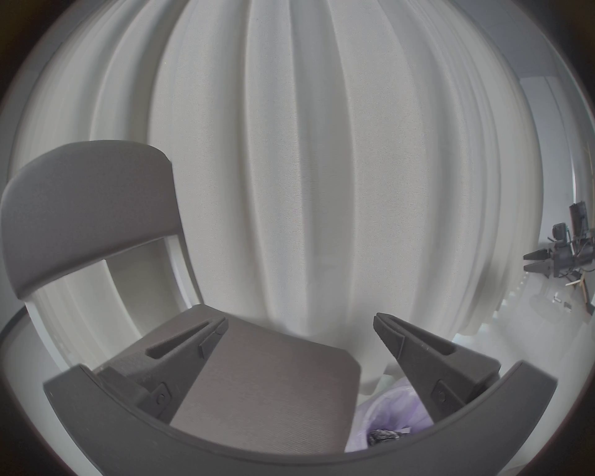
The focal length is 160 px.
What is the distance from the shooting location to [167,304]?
33.5cm

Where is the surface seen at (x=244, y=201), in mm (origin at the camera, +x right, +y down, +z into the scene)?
(-107, -76, 314)

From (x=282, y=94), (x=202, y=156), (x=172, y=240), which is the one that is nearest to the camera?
(x=282, y=94)

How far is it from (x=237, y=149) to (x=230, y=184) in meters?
0.07

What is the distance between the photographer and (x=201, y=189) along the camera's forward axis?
26.5 cm

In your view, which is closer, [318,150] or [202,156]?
[318,150]

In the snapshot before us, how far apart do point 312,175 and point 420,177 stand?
197mm

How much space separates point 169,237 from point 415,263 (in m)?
0.52

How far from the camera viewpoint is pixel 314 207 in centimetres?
22.4

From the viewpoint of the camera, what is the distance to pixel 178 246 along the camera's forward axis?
1.054ft

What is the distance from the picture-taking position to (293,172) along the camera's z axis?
0.20 meters

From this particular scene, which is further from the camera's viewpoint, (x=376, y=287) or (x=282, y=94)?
(x=376, y=287)

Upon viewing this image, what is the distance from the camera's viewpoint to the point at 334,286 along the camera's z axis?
0.31m

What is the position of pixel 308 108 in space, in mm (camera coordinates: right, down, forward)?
(16, -186, 189)

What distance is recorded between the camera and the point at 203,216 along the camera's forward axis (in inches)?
11.10

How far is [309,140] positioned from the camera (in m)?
0.20

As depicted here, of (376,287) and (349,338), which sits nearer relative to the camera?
(376,287)

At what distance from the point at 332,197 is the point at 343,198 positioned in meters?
0.04

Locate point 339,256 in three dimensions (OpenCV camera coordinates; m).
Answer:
(0.081, 0.032, 0.300)

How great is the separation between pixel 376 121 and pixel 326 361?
419mm

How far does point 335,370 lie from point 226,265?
0.27m

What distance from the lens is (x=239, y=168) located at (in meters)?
0.28

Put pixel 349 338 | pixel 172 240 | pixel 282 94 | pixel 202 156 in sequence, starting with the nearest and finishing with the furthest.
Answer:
pixel 282 94, pixel 202 156, pixel 172 240, pixel 349 338
